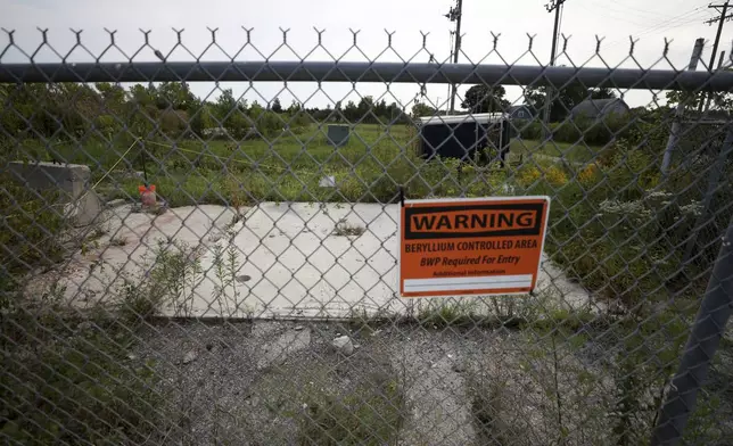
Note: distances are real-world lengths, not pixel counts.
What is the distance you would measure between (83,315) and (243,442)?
1846 mm

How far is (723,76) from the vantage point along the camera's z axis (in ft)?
4.05

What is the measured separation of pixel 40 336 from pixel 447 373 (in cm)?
241

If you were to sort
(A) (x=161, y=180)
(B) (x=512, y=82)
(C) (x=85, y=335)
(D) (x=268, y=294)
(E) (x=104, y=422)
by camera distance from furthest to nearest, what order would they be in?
(A) (x=161, y=180)
(D) (x=268, y=294)
(C) (x=85, y=335)
(E) (x=104, y=422)
(B) (x=512, y=82)

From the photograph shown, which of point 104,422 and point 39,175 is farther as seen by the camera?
point 39,175

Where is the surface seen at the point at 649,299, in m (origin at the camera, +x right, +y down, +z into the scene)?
(1.40, 0.38, 2.01)

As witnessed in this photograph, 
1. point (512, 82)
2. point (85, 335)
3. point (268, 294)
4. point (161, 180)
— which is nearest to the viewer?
point (512, 82)

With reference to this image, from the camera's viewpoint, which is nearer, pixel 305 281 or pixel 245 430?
pixel 245 430

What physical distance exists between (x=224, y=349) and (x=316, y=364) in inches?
27.9

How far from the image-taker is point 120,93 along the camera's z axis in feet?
4.18

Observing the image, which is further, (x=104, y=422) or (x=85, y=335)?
(x=85, y=335)

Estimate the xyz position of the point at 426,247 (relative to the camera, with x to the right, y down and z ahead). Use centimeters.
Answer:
(20, 8, 134)

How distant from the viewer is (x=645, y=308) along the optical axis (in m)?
2.67

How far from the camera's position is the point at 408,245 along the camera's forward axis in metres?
1.33

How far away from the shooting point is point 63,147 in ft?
7.64

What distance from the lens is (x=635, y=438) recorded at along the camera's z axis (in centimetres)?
172

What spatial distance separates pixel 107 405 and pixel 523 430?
1980mm

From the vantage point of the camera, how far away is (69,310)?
208 centimetres

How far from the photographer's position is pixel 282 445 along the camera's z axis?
78.0 inches

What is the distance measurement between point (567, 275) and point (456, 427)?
2.67 metres

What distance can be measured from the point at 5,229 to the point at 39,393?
1.70 meters

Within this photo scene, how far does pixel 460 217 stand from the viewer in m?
1.30

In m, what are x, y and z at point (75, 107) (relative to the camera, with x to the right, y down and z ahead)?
(-1.00, -0.40, 1.40)
